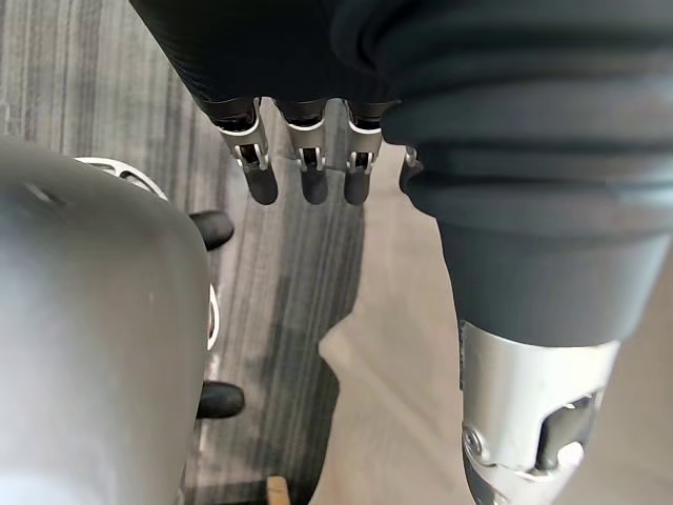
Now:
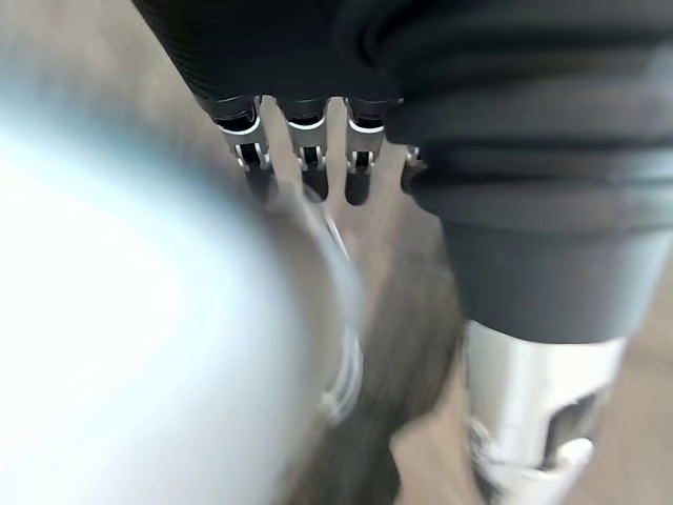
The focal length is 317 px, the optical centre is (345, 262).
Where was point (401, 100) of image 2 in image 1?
on the gripper
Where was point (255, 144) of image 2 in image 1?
on the gripper
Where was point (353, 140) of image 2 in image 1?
on the gripper
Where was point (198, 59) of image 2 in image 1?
on the gripper
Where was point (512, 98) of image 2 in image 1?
on the gripper
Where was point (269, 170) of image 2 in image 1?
on the gripper
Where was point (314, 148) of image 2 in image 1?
on the gripper
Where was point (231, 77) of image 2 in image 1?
on the gripper
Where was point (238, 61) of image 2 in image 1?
on the gripper
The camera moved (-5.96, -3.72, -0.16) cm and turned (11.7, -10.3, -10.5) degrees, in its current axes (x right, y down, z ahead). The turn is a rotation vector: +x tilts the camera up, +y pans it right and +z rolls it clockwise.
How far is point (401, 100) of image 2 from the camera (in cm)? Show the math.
Same point in image 1: it moves with the camera, so can't triangulate
Estimated depth: about 5.9 cm
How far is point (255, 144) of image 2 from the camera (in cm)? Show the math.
Same point in image 1: it moves with the camera, so can't triangulate
Estimated depth: about 13.7 cm
